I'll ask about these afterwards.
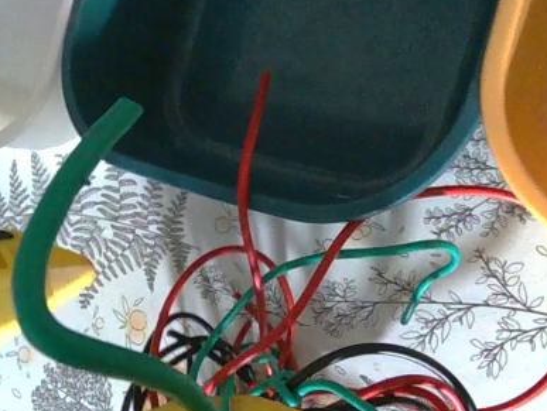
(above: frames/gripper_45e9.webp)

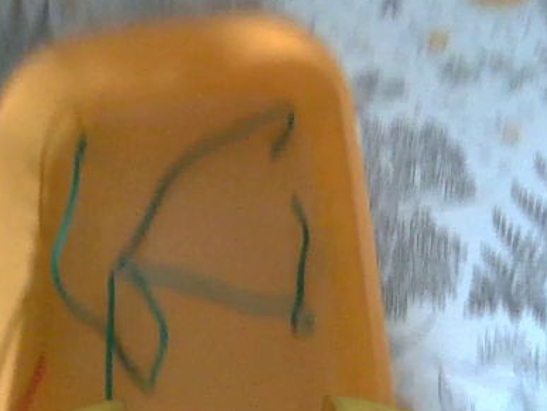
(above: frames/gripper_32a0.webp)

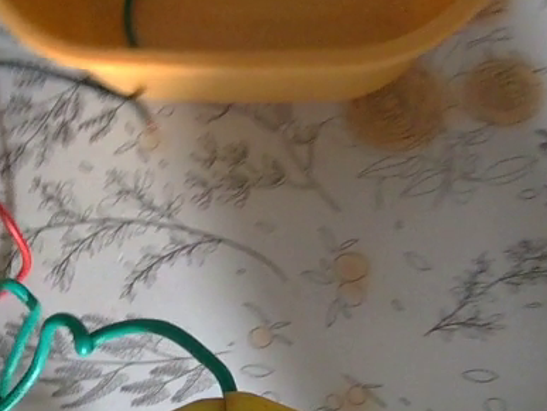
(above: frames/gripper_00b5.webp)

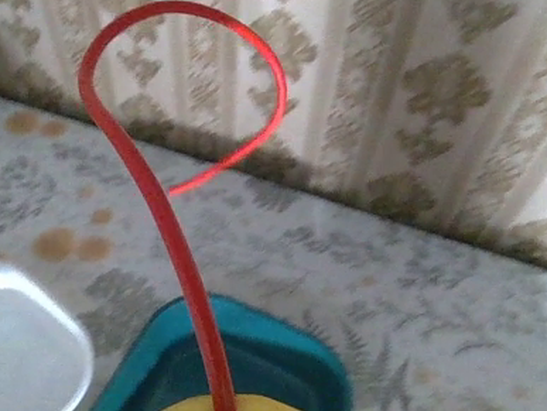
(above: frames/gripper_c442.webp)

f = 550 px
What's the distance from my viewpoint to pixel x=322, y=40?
approx. 45.8 centimeters
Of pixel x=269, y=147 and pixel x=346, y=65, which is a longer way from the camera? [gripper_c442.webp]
pixel x=269, y=147
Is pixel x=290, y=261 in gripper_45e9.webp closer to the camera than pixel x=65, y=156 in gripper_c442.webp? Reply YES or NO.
YES
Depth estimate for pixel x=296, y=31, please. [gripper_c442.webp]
approx. 46.0 centimeters
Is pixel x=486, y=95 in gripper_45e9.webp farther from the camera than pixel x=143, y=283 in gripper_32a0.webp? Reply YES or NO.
NO
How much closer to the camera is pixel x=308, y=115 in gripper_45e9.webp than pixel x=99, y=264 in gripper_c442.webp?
26.7 centimeters
